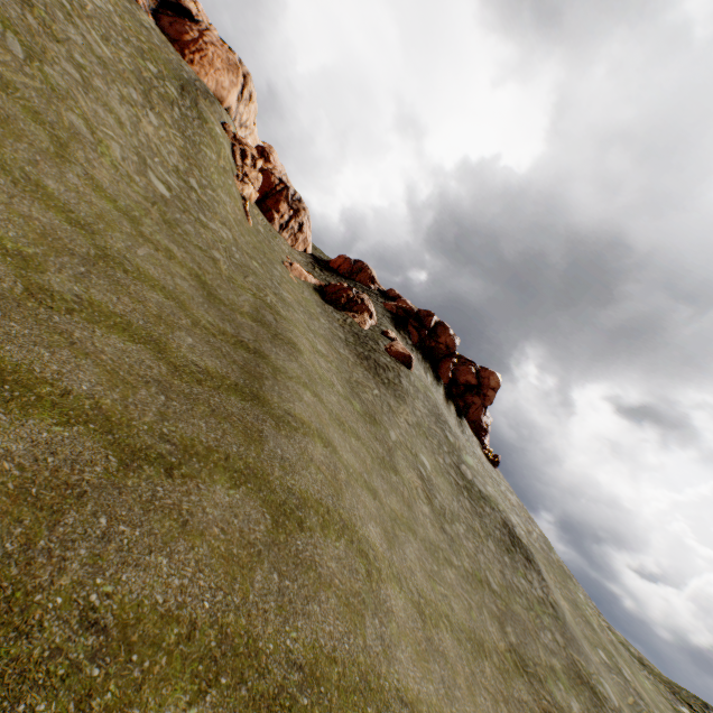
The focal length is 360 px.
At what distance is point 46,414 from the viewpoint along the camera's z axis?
559cm

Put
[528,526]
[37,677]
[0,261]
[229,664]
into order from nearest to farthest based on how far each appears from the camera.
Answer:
[37,677], [229,664], [0,261], [528,526]

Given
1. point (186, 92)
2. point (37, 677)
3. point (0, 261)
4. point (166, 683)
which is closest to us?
point (37, 677)

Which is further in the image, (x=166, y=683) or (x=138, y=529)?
(x=138, y=529)

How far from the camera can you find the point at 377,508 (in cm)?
1232

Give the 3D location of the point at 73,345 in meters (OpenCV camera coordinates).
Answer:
(-5.53, -0.20, 7.02)

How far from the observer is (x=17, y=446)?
16.2ft

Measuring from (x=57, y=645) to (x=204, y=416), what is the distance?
15.3ft

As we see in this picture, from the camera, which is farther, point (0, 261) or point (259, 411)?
point (259, 411)

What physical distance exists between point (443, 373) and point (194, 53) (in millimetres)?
41097

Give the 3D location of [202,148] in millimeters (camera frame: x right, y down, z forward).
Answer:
(-10870, -14661, 25323)

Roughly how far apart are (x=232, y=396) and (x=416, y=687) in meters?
7.83

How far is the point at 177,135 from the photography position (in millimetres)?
22869

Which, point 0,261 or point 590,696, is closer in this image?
point 0,261

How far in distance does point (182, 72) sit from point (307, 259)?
19.7 metres

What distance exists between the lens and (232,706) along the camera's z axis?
4.59 metres

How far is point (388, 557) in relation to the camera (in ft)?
34.7

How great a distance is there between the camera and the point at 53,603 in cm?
399

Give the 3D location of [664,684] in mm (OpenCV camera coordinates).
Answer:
(30998, 33038, 36101)

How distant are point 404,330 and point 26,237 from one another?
1299 inches

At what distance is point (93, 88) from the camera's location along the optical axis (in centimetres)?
1599

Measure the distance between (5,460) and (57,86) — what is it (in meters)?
15.8

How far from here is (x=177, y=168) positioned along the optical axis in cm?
2079
